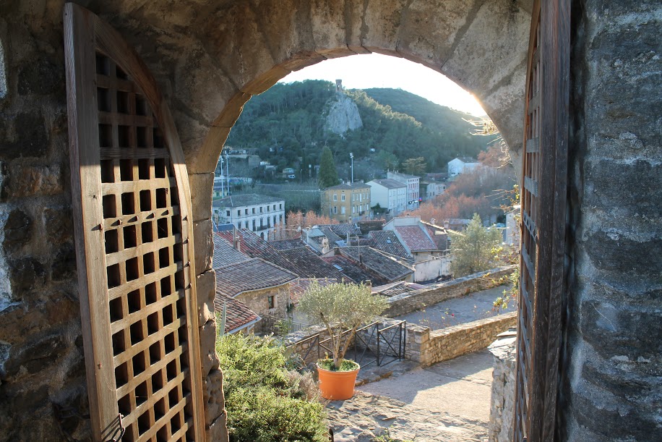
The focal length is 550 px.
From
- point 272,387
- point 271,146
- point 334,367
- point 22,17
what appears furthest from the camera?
point 271,146

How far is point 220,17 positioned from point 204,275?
1249 millimetres

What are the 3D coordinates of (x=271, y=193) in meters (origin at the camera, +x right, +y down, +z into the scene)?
(-4.91, -2.26, 45.31)

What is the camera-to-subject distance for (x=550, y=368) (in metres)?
1.33

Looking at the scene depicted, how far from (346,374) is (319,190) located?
3839 cm

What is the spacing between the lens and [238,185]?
47.7 meters

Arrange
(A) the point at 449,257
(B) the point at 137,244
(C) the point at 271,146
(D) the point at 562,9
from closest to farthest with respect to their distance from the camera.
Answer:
(D) the point at 562,9 < (B) the point at 137,244 < (A) the point at 449,257 < (C) the point at 271,146

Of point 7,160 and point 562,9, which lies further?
point 7,160

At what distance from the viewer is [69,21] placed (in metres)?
1.75

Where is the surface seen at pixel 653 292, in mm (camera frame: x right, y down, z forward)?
(711, 158, 1212)

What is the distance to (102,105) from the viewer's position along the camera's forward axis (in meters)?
2.00

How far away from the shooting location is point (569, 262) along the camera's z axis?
1331 millimetres

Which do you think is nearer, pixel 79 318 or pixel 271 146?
pixel 79 318

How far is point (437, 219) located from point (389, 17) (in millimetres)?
37025

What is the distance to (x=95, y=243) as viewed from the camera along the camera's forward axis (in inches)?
71.7

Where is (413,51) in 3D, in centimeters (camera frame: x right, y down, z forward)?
(32, -67, 218)

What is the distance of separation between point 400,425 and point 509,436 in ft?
9.41

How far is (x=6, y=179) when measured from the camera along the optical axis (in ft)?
5.80

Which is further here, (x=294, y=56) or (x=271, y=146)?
(x=271, y=146)

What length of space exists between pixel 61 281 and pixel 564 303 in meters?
1.64

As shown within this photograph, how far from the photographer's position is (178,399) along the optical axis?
7.98ft

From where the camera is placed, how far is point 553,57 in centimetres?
124

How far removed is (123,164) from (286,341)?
17.5 feet
